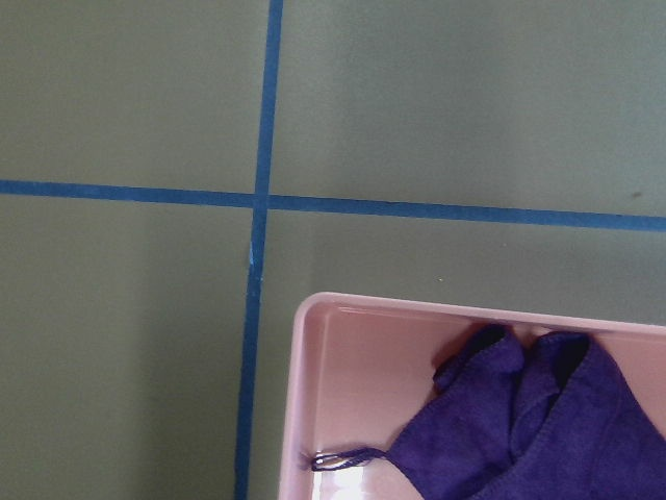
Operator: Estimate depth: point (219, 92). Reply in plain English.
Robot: Close to 34.6 cm.
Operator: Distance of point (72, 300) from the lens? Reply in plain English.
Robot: Around 33.7 cm.
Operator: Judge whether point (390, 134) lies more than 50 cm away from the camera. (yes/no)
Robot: no
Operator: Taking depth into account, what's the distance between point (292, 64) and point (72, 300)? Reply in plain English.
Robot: About 22.9 cm, straight-line.
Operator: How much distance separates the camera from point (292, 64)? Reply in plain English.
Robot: Somewhere near 34.6 cm.
